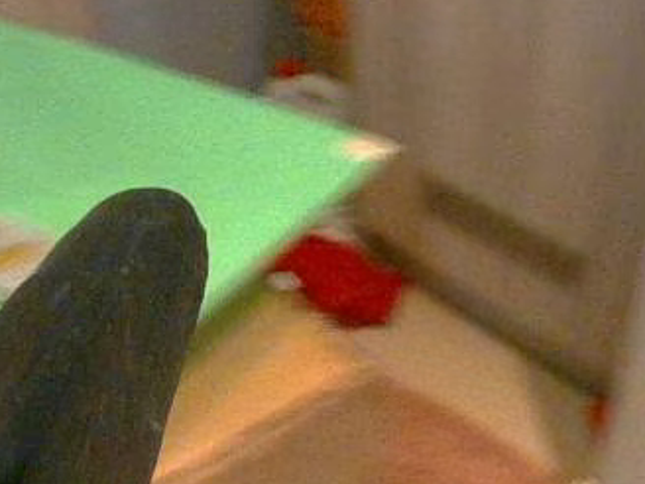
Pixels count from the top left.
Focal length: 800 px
1. Quick one: depth of the spot at (278, 447)?
1. 0.83m
2. 0.41m
2
2. The spot at (4, 244) or the spot at (480, 146): which one is farther away from the camera?
1. the spot at (480, 146)
2. the spot at (4, 244)
1
3. Depth reading at the spot at (128, 242)?
1. 0.05m
2. 0.08m
2
4. Do you think the spot at (594, 311) or the spot at (240, 250) is closer to the camera?
1. the spot at (240, 250)
2. the spot at (594, 311)
1
5. Give the depth of the spot at (185, 292) relative to the camera.
1. 0.16m
2. 0.25m
3. 0.09m
4. 0.42m
3
